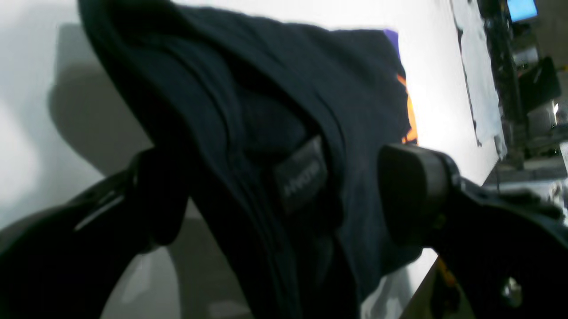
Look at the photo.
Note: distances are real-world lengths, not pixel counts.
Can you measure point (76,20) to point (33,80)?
2.8 centimeters

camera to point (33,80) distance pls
8.0 centimeters

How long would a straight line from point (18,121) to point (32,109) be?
0.5 centimeters

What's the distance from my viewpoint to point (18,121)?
7.7 centimeters

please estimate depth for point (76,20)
8.8 centimeters

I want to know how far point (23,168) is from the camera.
7.7 centimeters

